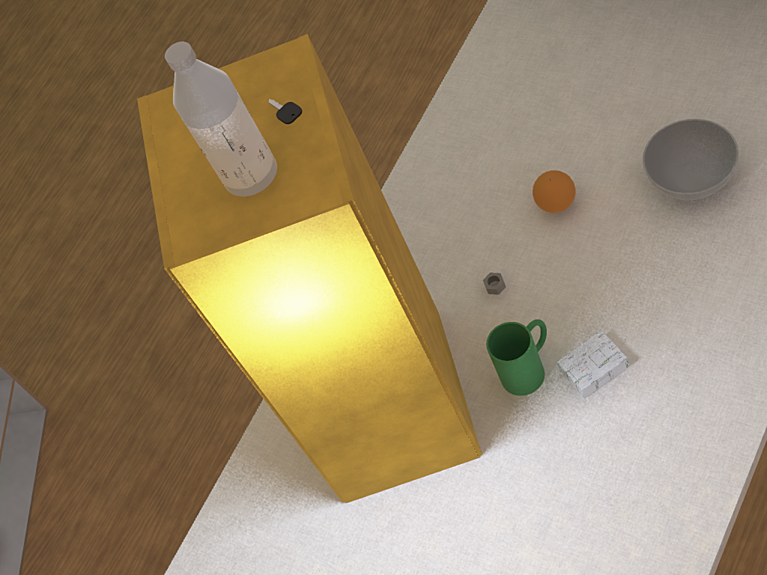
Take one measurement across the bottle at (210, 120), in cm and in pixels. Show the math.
Physical span ≈ 6.7 cm
Endpoints: (191, 133), (242, 102)
Apparent span = sqrt((242 - 191)^2 + (133 - 102)^2) = 60 px
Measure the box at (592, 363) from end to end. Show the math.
Physical span ≈ 9.2 cm
Endpoints: (569, 380), (616, 346)
Apparent span = sqrt((616 - 569)^2 + (380 - 346)^2) = 58 px
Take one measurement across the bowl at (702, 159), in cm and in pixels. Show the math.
Physical span ≈ 15.3 cm
Endpoints: (643, 159), (737, 159)
Apparent span = 737 - 643 = 94 px
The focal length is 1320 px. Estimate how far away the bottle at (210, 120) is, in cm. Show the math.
Depth = focal length * physical span / apparent span = 1320 * 6.7 / 60 = 147.4 cm
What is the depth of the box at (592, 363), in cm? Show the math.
Depth = focal length * physical span / apparent span = 1320 * 9.2 / 58 = 209.4 cm
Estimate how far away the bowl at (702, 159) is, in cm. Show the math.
Depth = focal length * physical span / apparent span = 1320 * 15.3 / 94 = 214.9 cm
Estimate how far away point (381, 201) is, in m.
1.871
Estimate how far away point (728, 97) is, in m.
2.292
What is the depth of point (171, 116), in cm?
165.1
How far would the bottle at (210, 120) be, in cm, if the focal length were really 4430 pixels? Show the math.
Depth = focal length * physical span / apparent span = 4430 * 6.7 / 60 = 494.7 cm
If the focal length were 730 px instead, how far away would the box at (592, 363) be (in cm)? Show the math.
Depth = focal length * physical span / apparent span = 730 * 9.2 / 58 = 115.8 cm
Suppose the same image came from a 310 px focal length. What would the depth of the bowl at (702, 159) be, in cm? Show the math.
Depth = focal length * physical span / apparent span = 310 * 15.3 / 94 = 50.5 cm
